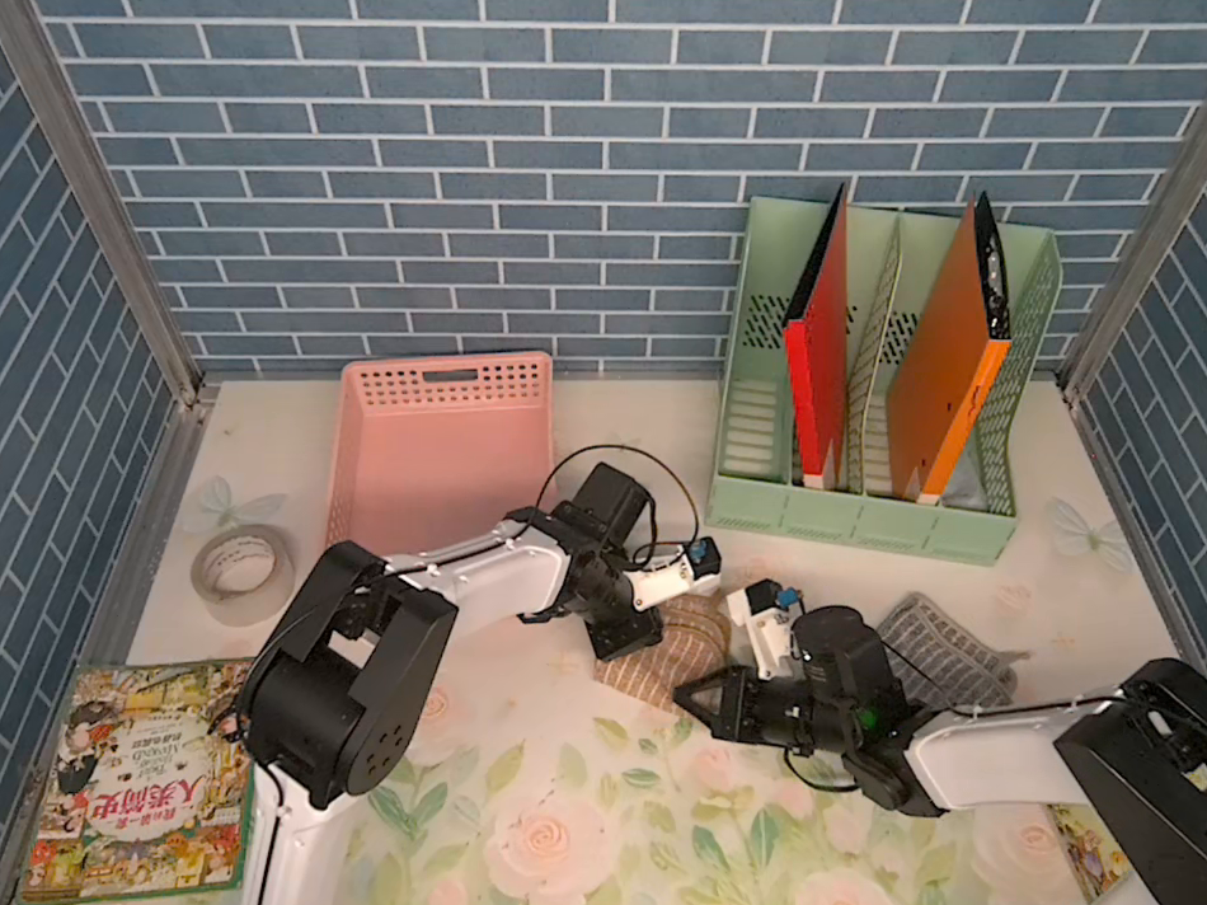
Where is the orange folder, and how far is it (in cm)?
(944, 376), 86.5 cm
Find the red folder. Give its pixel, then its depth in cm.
(816, 324), 88.8 cm
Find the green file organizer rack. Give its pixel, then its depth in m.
(893, 259), 1.051 m
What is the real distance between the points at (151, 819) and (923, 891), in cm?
70.3
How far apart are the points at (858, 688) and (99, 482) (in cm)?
85.7
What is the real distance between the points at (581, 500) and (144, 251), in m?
0.661
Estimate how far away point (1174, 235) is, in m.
1.070
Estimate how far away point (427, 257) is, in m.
1.123
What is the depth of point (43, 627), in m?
0.959
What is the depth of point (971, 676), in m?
0.943
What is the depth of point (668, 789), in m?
0.888
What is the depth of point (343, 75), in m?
0.949
